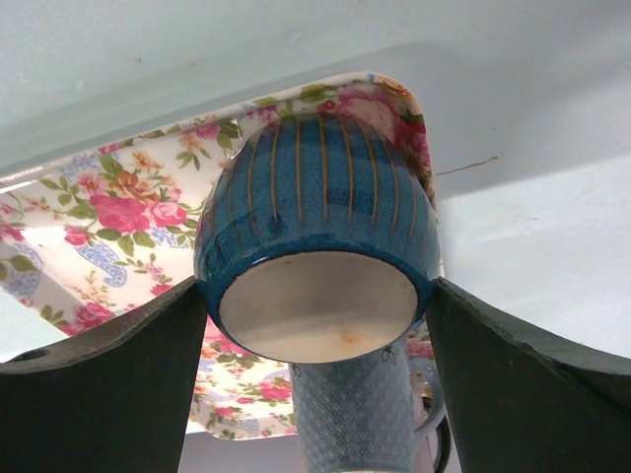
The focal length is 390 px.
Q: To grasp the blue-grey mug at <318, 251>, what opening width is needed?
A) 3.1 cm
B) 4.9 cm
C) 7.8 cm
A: C) 7.8 cm
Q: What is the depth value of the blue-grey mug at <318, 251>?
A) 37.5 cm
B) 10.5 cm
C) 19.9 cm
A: B) 10.5 cm
